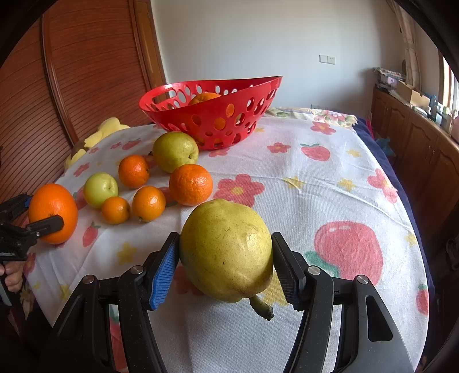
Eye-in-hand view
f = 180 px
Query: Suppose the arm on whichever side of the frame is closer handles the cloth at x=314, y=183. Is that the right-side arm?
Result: yes
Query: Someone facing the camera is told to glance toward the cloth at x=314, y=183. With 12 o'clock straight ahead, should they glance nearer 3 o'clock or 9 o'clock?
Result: 9 o'clock
